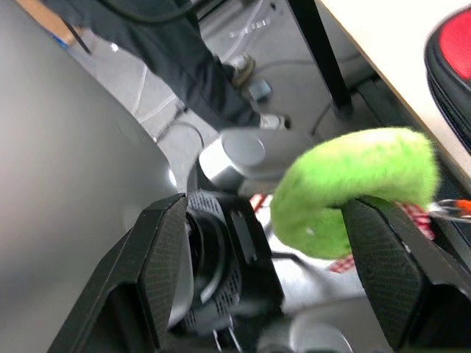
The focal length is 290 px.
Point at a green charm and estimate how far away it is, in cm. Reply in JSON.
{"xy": [352, 188], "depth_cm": 9.3}
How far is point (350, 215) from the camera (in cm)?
9.3
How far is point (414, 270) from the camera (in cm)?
6.3
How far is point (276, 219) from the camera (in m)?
0.115
